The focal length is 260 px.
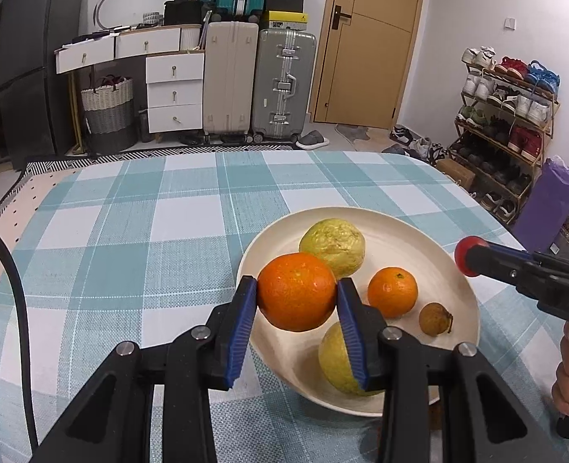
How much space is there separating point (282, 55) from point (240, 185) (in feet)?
5.190

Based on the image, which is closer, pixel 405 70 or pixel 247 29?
pixel 247 29

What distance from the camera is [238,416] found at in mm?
148

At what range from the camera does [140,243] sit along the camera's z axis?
264 mm

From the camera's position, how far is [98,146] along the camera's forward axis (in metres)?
1.518

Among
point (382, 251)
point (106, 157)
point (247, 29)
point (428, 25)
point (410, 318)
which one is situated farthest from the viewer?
point (428, 25)

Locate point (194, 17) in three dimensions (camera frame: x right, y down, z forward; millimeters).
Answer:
(-706, -1571, 1346)

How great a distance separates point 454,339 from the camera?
193 mm

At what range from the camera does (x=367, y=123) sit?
2.579m

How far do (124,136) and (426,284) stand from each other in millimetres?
2035

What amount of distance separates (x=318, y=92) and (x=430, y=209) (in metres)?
2.254

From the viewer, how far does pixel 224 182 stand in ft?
1.242

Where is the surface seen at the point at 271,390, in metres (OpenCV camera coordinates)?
(-0.011, 0.119, 0.167)

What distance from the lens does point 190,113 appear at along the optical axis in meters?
1.647

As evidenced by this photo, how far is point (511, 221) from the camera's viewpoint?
4.268 feet

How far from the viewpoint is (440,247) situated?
0.843 ft

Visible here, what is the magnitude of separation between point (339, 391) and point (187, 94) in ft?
6.226

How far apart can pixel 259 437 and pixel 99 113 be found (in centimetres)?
202.1

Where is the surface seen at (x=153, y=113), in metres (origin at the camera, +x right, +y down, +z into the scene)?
(-0.964, -0.831, 1.554)

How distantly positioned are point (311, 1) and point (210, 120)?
4.725ft

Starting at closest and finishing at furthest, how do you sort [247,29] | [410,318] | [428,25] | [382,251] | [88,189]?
[410,318] → [382,251] → [88,189] → [247,29] → [428,25]

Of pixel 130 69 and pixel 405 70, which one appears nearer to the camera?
pixel 130 69

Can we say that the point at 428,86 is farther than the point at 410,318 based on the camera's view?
Yes
